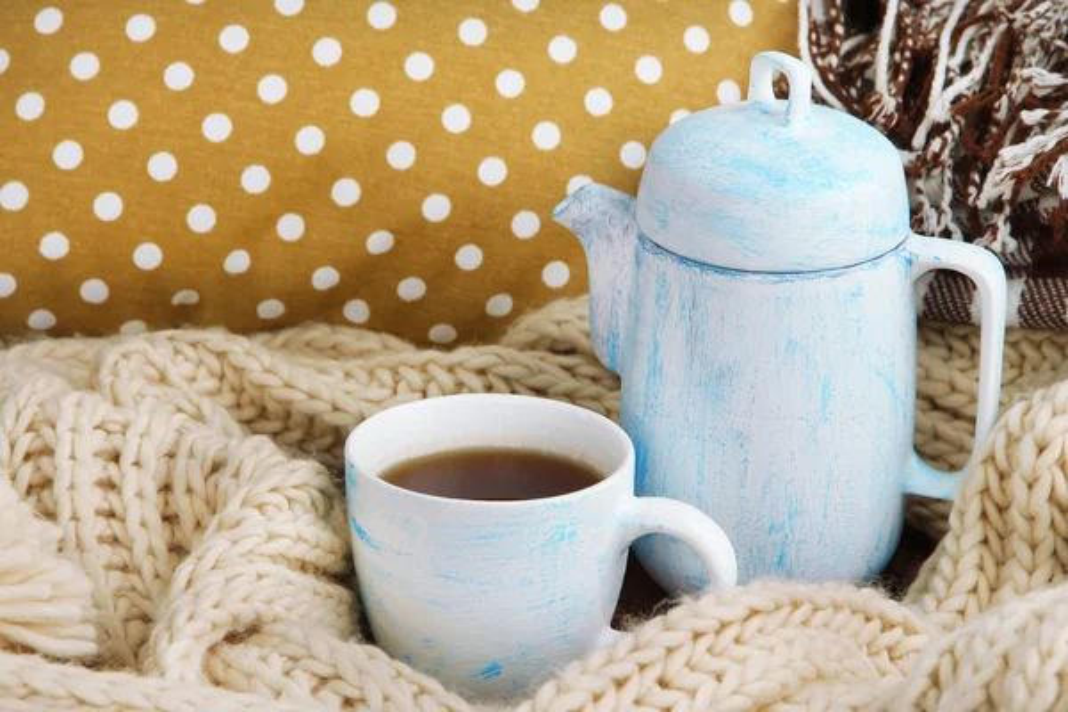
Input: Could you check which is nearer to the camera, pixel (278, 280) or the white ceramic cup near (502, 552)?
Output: The white ceramic cup near (502, 552)
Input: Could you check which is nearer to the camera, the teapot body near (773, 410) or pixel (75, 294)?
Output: The teapot body near (773, 410)
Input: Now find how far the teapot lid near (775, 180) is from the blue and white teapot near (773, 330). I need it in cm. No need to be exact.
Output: 5 cm
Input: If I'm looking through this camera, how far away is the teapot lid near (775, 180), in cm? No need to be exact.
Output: 65 cm
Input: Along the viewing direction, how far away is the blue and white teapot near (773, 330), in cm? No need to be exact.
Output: 66 cm
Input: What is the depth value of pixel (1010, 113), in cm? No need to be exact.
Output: 75 cm
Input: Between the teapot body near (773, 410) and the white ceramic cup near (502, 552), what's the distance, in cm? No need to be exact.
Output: 10 cm
